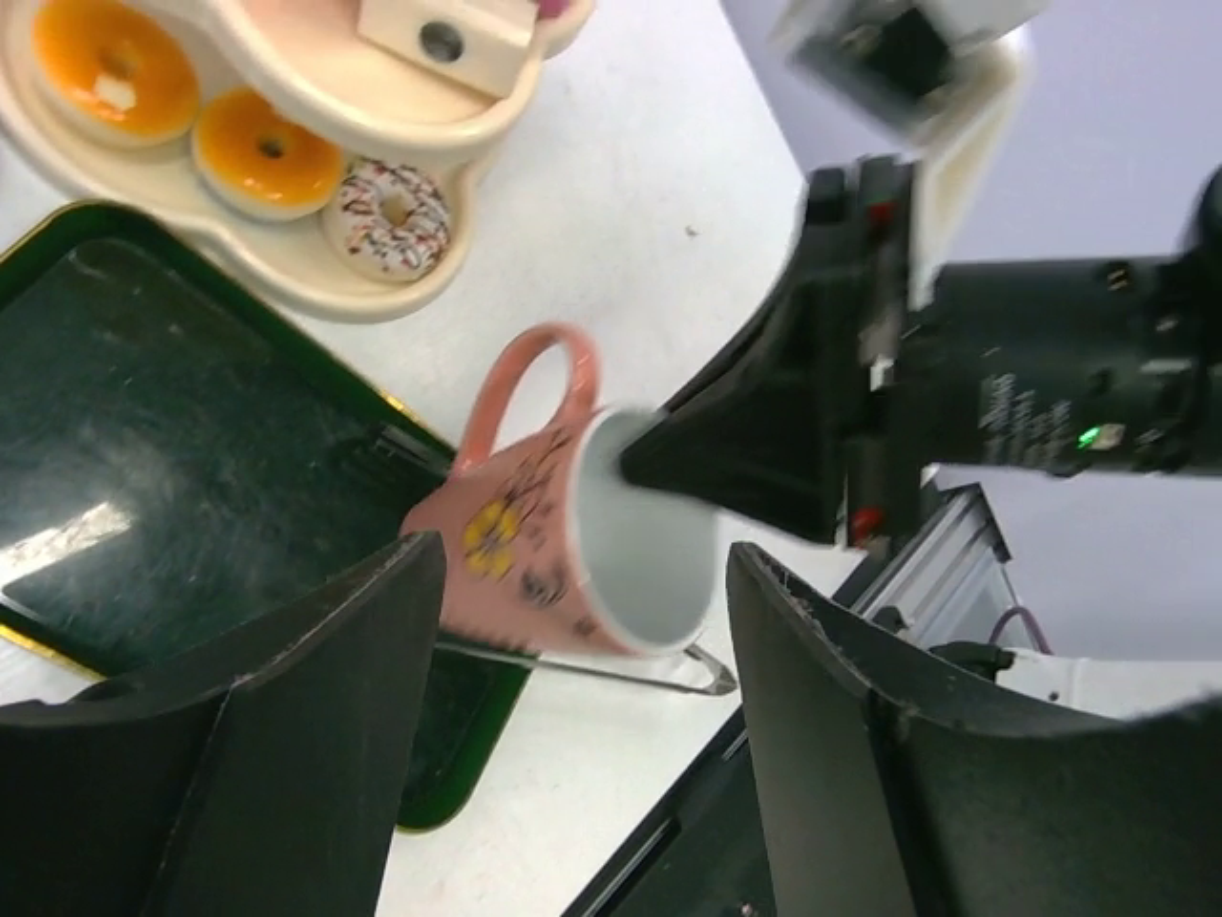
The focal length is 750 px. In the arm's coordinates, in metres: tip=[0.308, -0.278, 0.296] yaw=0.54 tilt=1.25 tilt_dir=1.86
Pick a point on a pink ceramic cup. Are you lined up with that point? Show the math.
Pink ceramic cup: pixel (569, 558)
Where the gripper would land, going straight down: (261, 625)
Offset right in the image ≈ 0.031 m
Offset up in the image ≈ 0.008 m
Image right, in the arm's axes = (cos(yaw), sin(yaw)) = (cos(0.54), sin(0.54)) = (0.858, 0.514)
Image up, in the arm's axes = (-sin(yaw), cos(yaw)) = (-0.514, 0.858)
Move = offset right × image right + offset up × image up = 0.031 × (0.858, 0.514) + 0.008 × (-0.514, 0.858) = (0.022, 0.023) m
New position = tip + move = (0.308, -0.278) + (0.022, 0.023) = (0.330, -0.255) m
Length of the move = √(0.022² + 0.023²) = 0.032 m
Lined up (within 0.02 m)? 0.032 ≥ 0.02, so no
